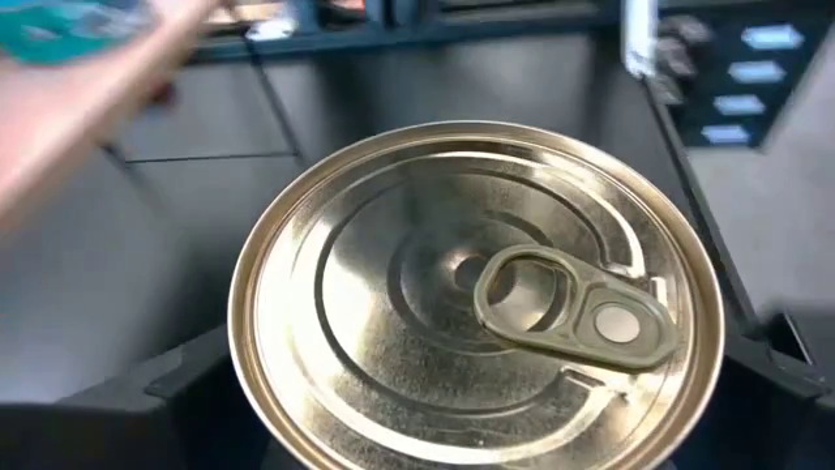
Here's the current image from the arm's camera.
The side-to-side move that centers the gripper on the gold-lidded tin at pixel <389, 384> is 15 mm left.
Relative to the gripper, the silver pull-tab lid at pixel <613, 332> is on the right.
